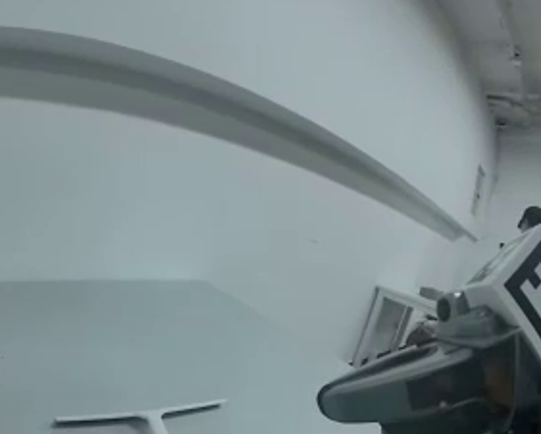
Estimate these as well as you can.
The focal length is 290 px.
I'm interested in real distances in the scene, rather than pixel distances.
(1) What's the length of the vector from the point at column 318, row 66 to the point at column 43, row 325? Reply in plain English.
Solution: It's about 55.6 in.
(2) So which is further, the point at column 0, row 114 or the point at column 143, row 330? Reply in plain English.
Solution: I think the point at column 0, row 114.
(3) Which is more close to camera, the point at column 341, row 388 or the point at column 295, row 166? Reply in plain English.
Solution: The point at column 341, row 388 is closer.
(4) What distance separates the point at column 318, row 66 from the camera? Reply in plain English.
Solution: Its depth is about 52.6 in.
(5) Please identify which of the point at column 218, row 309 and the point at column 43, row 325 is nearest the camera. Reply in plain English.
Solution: The nearer one is the point at column 43, row 325.
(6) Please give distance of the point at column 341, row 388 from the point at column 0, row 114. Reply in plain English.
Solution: Looks like 41.3 in.
